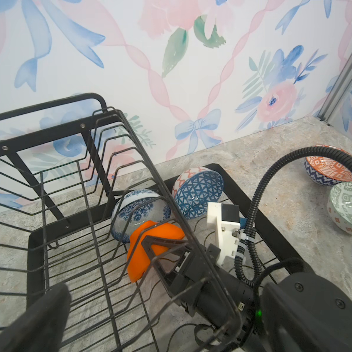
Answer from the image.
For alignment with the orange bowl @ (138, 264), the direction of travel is left.
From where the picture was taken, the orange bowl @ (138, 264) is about 30.3 centimetres away.
